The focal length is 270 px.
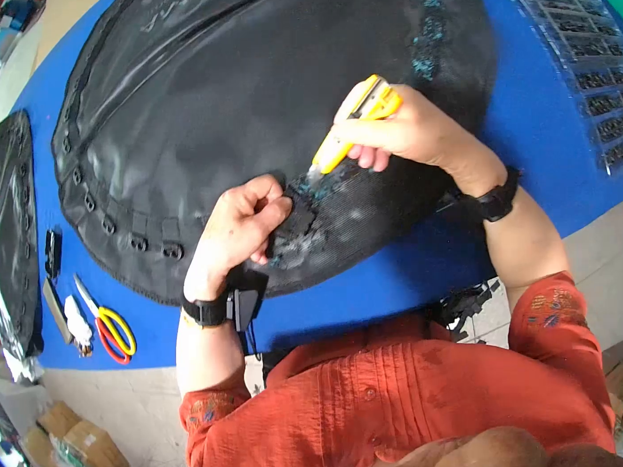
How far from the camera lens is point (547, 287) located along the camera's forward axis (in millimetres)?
226

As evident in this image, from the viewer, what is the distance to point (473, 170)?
0.22m

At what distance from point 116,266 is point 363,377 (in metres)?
0.43

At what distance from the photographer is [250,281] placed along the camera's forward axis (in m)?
0.35

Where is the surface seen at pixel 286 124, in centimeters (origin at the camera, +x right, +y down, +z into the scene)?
(-3.4, -13.7, 32.8)

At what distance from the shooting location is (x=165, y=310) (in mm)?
377

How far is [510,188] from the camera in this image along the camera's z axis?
226mm

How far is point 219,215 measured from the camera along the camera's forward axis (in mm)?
279

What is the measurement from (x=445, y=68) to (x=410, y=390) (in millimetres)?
405

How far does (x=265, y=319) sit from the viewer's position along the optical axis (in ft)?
1.18

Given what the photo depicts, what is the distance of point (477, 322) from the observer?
100.9 cm

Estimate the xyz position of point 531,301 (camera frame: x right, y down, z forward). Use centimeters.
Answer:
(25.5, 8.7, 23.8)

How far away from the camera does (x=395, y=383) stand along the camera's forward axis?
239 millimetres

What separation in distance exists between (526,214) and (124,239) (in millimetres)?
569

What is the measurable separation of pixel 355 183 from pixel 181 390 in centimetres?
39.5

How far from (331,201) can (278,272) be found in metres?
0.11

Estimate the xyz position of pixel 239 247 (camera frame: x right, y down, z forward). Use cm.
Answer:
(-7.4, 1.5, 27.3)
